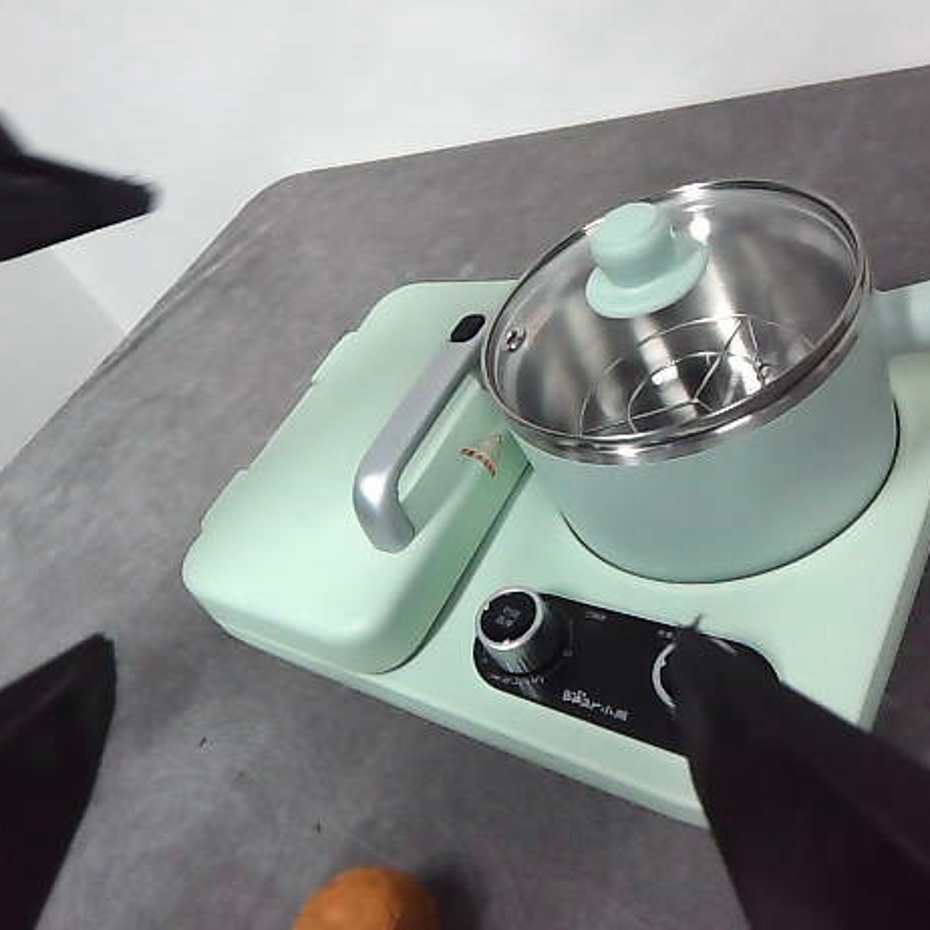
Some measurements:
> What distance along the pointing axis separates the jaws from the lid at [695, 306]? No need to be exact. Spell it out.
Twenty-five centimetres.
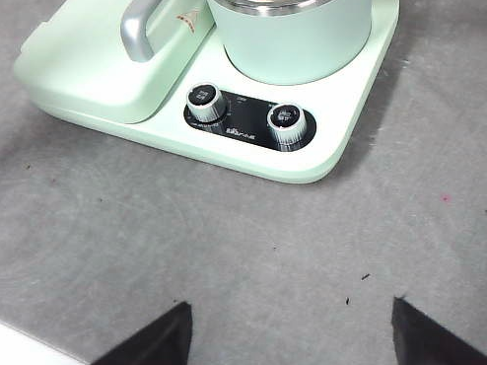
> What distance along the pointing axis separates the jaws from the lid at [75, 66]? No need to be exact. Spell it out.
Thirty-six centimetres.
